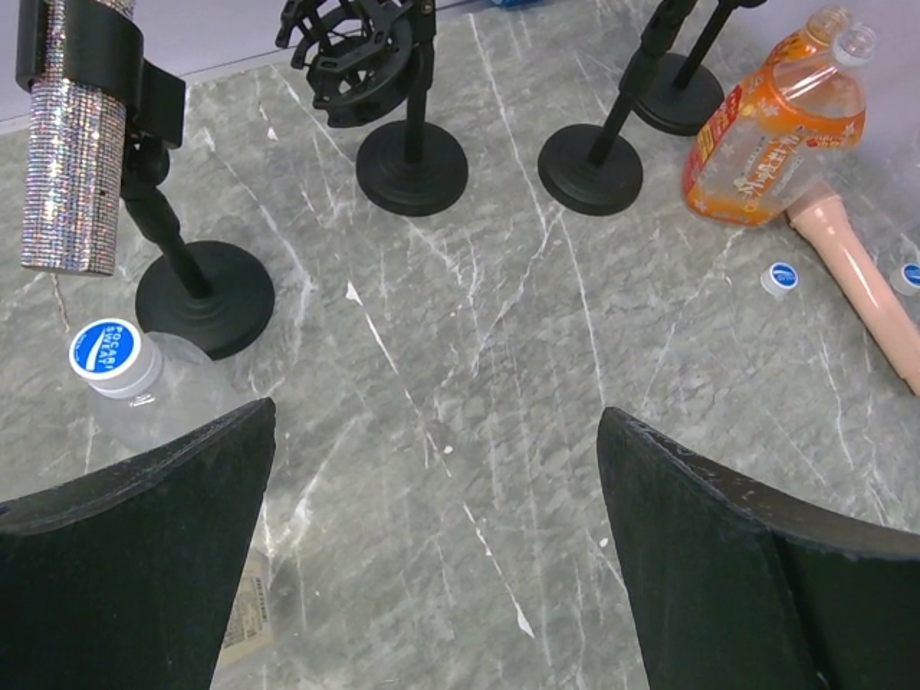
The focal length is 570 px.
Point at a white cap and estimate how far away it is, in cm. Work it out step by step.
Position in the image: (112, 355)
Opposite edges: (83, 329), (147, 386)
Span in pixels = sqrt((147 - 83)^2 + (386 - 329)^2) = 86 px
True span ≈ 3.6 cm
Depth = focal length * true span / span in pixels = 570 * 3.6 / 86 = 23.9 cm
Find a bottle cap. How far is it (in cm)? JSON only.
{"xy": [906, 279], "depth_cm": 56.8}
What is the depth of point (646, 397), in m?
0.494
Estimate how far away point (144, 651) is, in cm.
8.8
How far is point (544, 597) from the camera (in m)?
0.421
